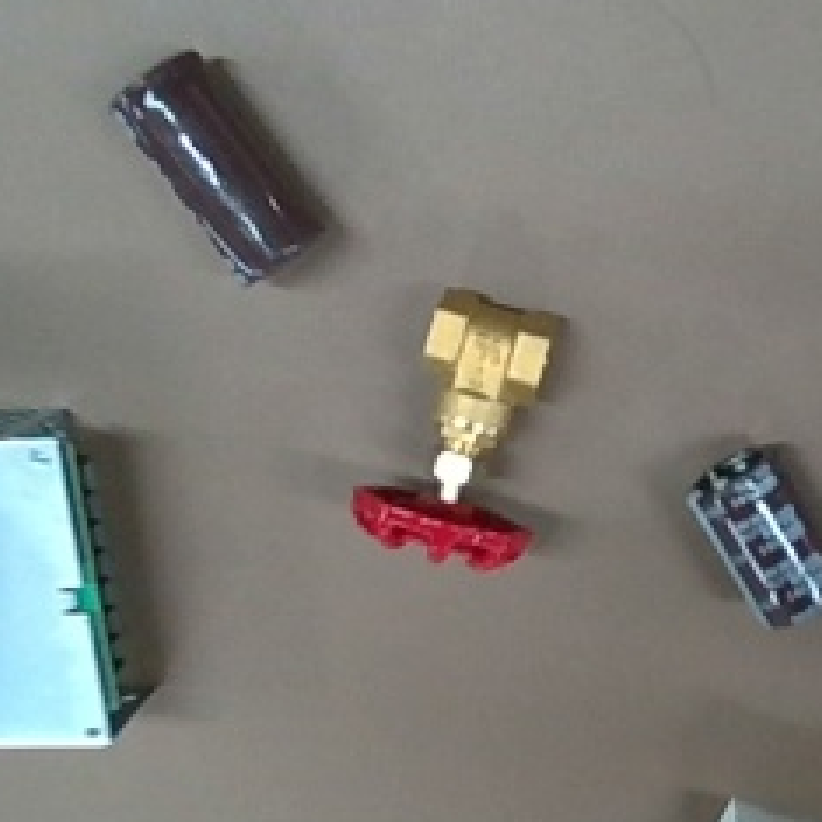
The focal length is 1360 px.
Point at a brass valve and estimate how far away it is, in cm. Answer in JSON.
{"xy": [487, 351], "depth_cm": 38.2}
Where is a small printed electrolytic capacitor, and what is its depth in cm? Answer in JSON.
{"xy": [746, 501], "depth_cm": 38.4}
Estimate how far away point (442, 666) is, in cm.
43.7
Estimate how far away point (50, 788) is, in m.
0.462
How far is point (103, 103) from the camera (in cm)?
39.2
